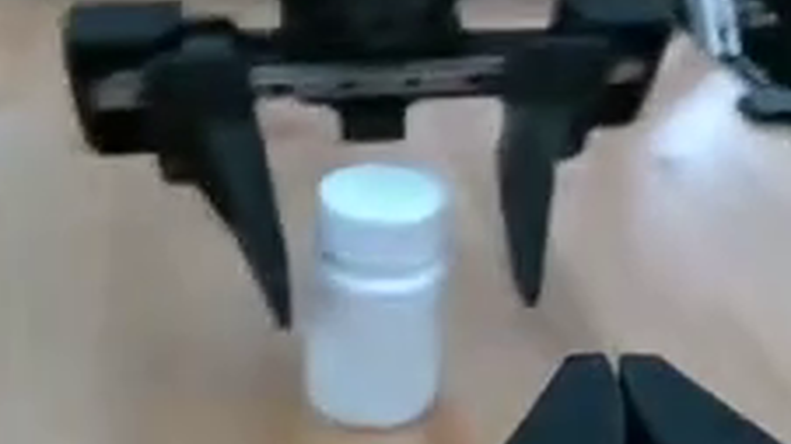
Operator: Would a ruler show the bottle at (386, 204) as wider than 2 cm?
Robot: Yes
Operator: Please estimate the real-world length of the bottle at (386, 204), taking its longest visible dimension.
Robot: 8.1 cm
Operator: Report the depth value at the bottle at (386, 204).
Robot: 32.4 cm
